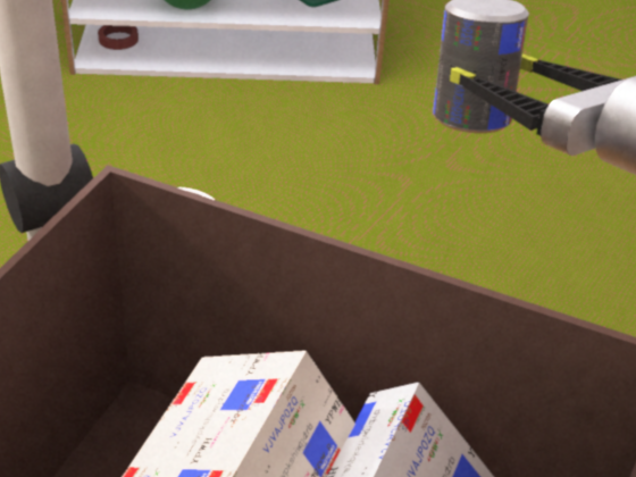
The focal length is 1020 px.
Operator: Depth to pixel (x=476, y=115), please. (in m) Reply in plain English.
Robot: The range from the camera to pixel (x=476, y=115) is 0.94 m.
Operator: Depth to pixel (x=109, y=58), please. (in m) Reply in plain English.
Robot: The range from the camera to pixel (x=109, y=58) is 2.56 m.
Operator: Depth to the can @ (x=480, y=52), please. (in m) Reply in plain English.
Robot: The range from the camera to the can @ (x=480, y=52) is 0.91 m.
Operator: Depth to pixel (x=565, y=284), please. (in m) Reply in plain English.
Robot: The range from the camera to pixel (x=565, y=284) is 2.03 m.
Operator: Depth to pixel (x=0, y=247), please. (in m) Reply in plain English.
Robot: The range from the camera to pixel (x=0, y=247) is 2.02 m.
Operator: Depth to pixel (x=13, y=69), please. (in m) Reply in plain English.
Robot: The range from the camera to pixel (x=13, y=69) is 0.69 m.
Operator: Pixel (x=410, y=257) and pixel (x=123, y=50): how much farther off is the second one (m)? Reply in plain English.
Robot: Relative to pixel (x=410, y=257), pixel (x=123, y=50) is further back by 0.53 m.
